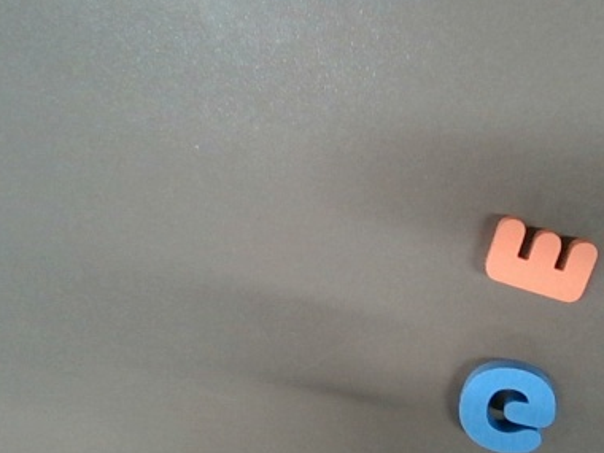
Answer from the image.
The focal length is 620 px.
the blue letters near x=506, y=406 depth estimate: 19.6 cm
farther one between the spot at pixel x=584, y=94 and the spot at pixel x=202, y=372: The spot at pixel x=202, y=372
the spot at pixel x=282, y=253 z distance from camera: 21.2 cm
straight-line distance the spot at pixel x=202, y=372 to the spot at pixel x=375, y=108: 11.3 cm
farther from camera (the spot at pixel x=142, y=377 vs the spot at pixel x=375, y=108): The spot at pixel x=142, y=377
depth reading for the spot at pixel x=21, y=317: 24.0 cm
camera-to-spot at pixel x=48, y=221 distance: 22.9 cm
